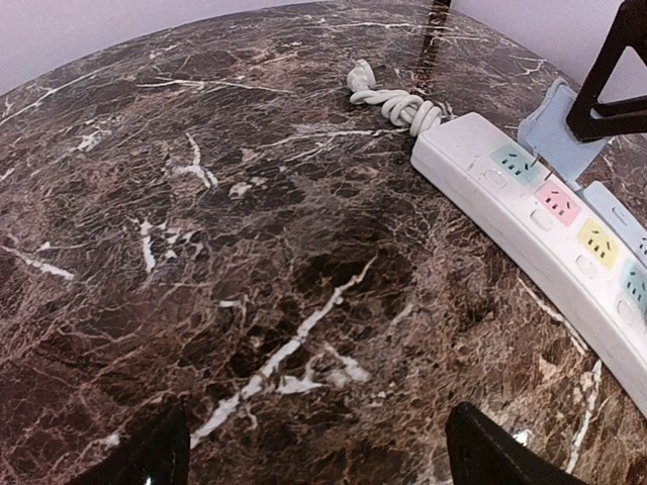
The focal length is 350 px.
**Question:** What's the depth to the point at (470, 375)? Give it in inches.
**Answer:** It's about 6.3 inches away.

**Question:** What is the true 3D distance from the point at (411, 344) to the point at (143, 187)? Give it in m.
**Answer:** They're about 0.201 meters apart.

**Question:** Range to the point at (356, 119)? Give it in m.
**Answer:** Looks like 0.282 meters.

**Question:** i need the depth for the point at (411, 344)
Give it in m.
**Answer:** It's 0.171 meters away.

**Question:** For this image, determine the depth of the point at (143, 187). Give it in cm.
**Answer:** Maybe 22.2 centimeters.

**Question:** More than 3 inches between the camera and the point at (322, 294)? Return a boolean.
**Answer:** True

